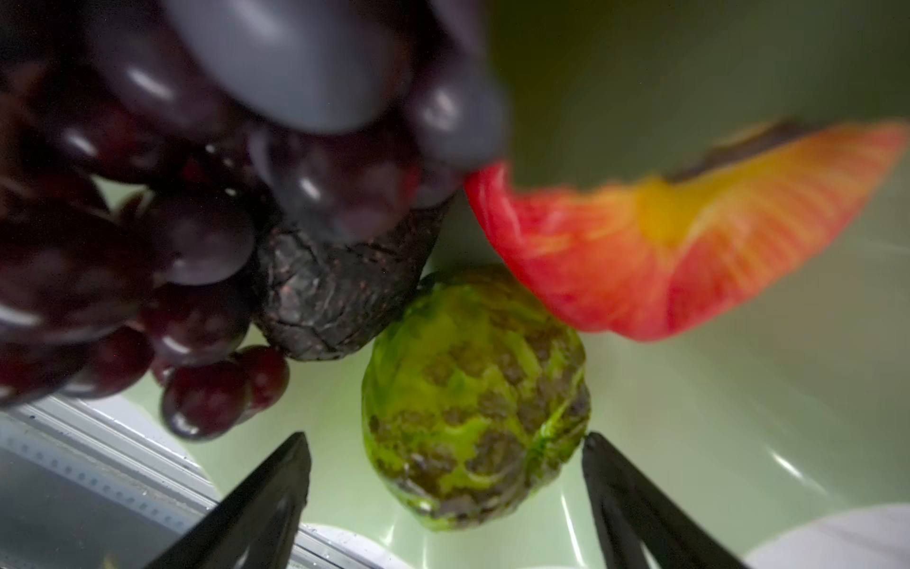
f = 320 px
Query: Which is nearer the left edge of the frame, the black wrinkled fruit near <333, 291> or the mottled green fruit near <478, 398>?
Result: the black wrinkled fruit
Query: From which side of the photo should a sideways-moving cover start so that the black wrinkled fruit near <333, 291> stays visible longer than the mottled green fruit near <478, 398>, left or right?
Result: right
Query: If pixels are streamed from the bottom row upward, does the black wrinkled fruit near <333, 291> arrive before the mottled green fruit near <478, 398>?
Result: no
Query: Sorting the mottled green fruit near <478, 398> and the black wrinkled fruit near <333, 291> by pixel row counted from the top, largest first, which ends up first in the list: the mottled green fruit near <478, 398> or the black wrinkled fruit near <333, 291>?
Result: the mottled green fruit
